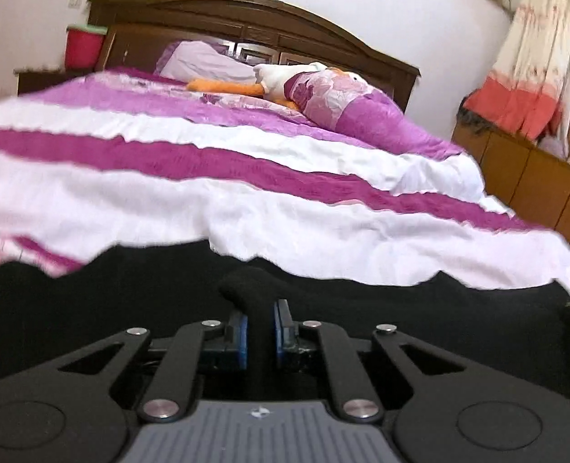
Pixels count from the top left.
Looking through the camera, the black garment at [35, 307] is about 164 mm away.
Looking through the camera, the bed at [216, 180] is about 405 mm away.
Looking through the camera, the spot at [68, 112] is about 658 mm away.
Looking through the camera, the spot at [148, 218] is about 302 mm away.
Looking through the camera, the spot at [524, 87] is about 1695 mm away.
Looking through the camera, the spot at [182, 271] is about 241 mm away.
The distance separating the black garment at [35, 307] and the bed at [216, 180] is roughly 274 mm.
